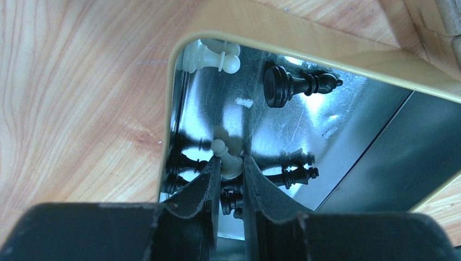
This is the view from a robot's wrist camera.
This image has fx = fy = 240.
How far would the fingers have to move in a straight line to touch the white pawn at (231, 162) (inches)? 0.2 in.
